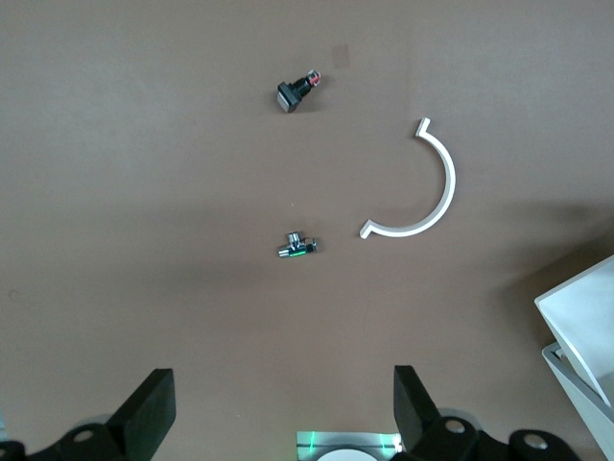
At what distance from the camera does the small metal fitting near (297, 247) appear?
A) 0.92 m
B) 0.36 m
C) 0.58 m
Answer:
C
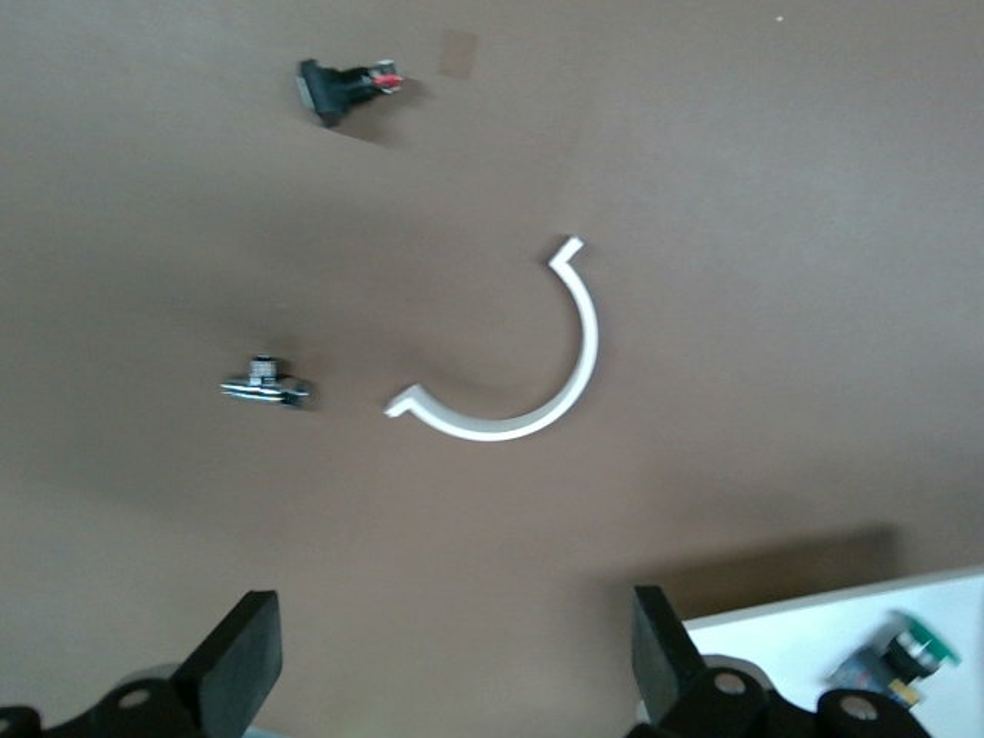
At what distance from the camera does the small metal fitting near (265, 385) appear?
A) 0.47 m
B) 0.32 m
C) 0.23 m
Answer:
A
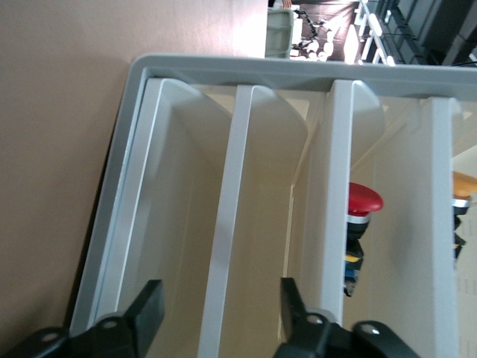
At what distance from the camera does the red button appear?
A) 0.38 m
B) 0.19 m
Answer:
B
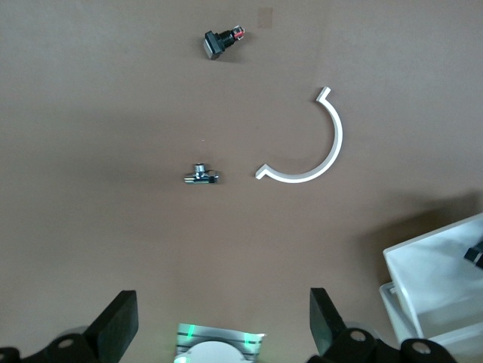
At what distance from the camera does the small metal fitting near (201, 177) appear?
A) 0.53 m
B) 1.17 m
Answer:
A
